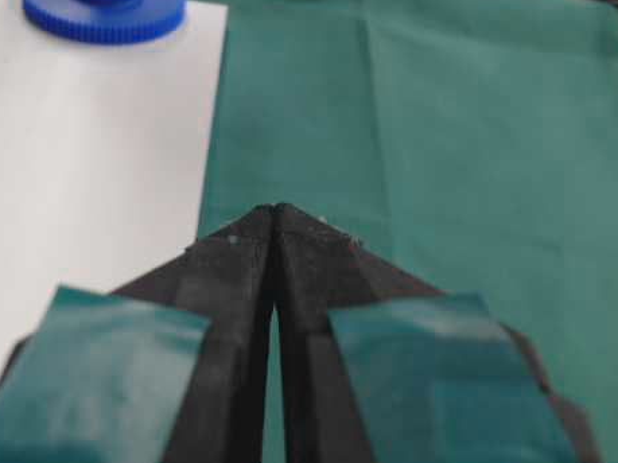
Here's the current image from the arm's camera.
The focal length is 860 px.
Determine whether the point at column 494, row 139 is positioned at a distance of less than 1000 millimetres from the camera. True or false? true
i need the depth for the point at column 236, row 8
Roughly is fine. around 709 millimetres
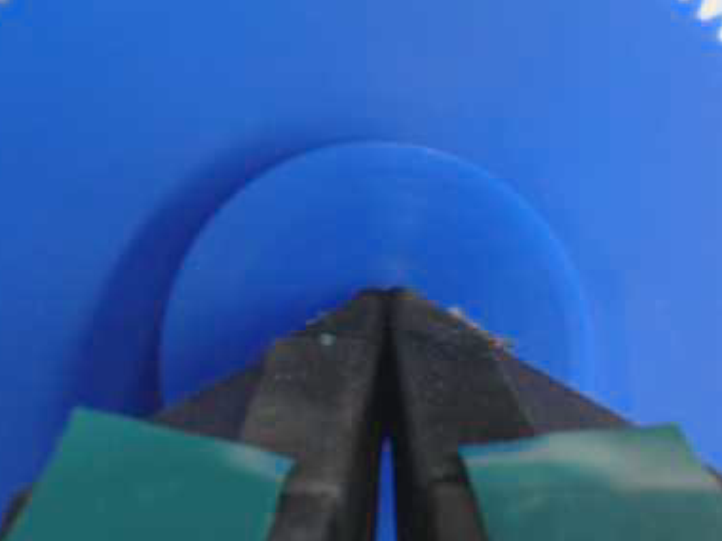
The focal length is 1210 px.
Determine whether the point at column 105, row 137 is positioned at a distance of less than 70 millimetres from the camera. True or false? false
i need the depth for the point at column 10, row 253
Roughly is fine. around 158 millimetres
